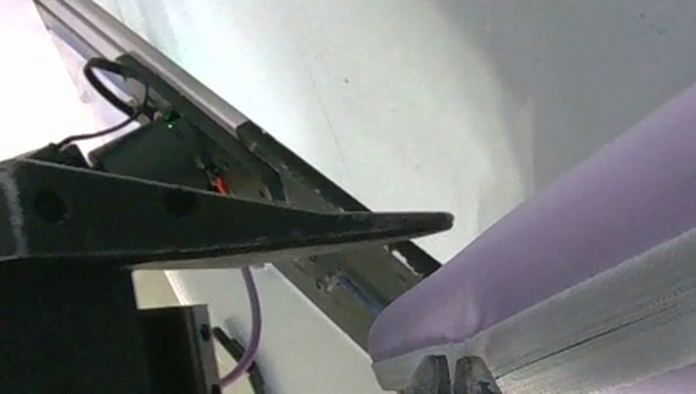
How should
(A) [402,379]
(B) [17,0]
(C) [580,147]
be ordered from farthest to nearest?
(B) [17,0]
(C) [580,147]
(A) [402,379]

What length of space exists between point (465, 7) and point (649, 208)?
0.112m

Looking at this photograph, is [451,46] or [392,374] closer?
[392,374]

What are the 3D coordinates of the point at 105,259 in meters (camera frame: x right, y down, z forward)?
(-0.057, 0.016, 0.184)

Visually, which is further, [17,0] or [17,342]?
[17,0]

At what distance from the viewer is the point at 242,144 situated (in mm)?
436

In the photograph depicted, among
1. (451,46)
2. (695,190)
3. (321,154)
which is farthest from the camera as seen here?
(321,154)

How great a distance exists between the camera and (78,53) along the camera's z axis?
67.4 centimetres

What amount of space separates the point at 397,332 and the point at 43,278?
0.273 feet

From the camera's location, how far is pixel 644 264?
4.69 inches

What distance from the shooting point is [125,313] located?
0.199m

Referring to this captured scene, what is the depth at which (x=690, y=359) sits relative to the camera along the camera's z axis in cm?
11.7

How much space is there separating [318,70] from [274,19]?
3.1 centimetres

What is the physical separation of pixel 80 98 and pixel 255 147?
1.373ft

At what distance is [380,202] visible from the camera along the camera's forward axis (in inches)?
13.32

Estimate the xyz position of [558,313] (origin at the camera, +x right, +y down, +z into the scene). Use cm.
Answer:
(4.0, 2.2, 13.1)

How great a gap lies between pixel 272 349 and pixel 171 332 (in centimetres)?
44.7

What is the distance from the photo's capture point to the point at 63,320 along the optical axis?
0.181 meters

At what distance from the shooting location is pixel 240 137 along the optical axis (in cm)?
43.7

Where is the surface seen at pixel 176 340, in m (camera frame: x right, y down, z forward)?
(-0.054, 0.047, 0.241)

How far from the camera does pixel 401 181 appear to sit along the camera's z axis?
0.310 metres

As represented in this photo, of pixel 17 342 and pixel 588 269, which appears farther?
pixel 17 342

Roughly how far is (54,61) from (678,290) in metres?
0.729
